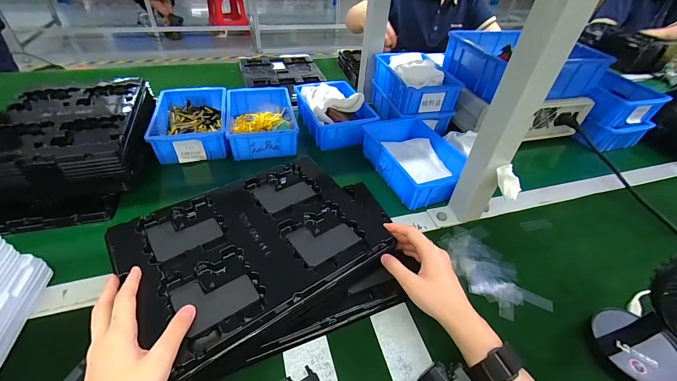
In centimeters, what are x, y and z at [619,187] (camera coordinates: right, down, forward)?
(58.7, -0.7, 63.6)

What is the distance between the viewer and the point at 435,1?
1161mm

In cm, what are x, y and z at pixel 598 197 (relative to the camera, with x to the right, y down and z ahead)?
(52.1, 1.5, 61.2)

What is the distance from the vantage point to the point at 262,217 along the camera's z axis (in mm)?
405

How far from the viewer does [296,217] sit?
0.41 m

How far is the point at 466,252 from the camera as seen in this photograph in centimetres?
46.6

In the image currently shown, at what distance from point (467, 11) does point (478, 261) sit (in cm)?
113.5

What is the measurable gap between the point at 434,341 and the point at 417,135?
42.1cm

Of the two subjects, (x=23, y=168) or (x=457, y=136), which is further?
(x=457, y=136)

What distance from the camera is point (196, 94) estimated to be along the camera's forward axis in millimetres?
701

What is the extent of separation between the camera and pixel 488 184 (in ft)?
1.48

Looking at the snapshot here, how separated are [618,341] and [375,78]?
66.4 centimetres

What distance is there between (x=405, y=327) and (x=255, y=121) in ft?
1.68

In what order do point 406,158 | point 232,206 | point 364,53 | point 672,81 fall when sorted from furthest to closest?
point 672,81 → point 364,53 → point 406,158 → point 232,206

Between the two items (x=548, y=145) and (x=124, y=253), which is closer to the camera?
(x=124, y=253)

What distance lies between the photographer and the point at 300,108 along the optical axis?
72.5 cm

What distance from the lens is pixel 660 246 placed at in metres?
0.52

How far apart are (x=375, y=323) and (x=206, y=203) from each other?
27.8cm

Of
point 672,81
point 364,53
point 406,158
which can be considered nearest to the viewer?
point 406,158

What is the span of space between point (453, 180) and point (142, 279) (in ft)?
1.50

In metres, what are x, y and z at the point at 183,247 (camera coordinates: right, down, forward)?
(-0.188, 0.069, 0.368)

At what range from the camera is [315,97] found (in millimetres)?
698
